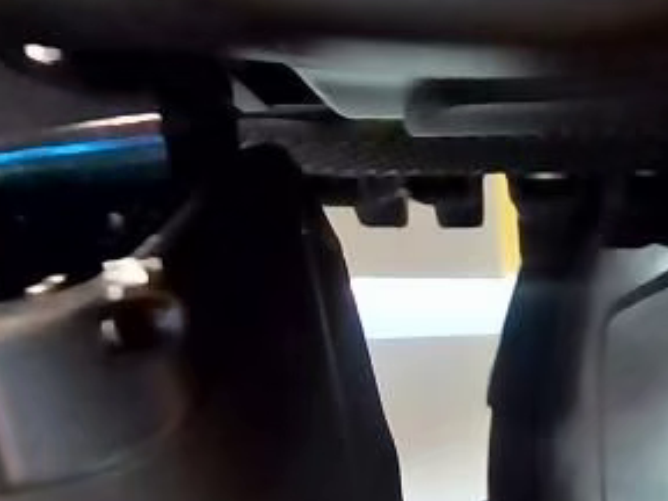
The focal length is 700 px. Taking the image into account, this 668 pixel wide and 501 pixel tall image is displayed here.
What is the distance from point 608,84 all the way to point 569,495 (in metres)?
0.100

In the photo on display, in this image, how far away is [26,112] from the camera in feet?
0.217

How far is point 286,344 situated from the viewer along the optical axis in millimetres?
66

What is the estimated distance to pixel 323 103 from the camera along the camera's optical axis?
2.83 inches

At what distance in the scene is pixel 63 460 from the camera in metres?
0.055

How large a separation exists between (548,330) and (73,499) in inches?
4.23

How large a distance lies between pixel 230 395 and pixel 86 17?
0.106 feet

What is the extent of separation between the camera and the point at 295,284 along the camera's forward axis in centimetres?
6.8

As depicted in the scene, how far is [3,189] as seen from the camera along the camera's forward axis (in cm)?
6.6

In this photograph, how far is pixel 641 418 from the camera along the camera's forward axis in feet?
0.387

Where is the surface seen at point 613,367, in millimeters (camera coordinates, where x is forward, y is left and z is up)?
(126, -53, -22)

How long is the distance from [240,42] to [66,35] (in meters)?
0.016

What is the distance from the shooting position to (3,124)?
2.60 inches

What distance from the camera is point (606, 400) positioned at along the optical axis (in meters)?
0.126

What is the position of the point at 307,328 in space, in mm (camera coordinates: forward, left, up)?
(69, 2, -8)

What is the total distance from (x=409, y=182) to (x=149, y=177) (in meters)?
0.049

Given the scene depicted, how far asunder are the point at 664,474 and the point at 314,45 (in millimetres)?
97

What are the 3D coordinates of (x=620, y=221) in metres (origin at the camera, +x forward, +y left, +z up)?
(0.114, -0.048, 0.005)
